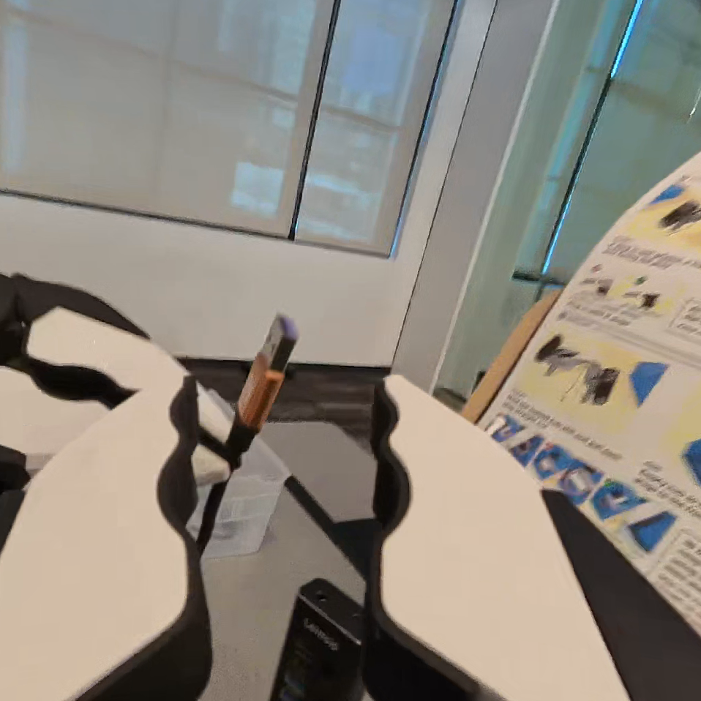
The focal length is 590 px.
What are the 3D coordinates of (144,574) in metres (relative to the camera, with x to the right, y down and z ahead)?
(-0.028, 0.030, 0.073)

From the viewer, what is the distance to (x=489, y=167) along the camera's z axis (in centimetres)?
350.0

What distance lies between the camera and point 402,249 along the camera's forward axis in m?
3.78

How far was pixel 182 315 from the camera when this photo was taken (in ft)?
10.26

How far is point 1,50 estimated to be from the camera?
2.42m

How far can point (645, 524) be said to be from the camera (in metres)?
0.42

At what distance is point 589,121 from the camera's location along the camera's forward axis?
4392 millimetres

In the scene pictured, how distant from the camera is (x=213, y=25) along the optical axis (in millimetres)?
2855

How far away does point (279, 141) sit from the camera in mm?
3202

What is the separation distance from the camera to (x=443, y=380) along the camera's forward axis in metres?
4.01
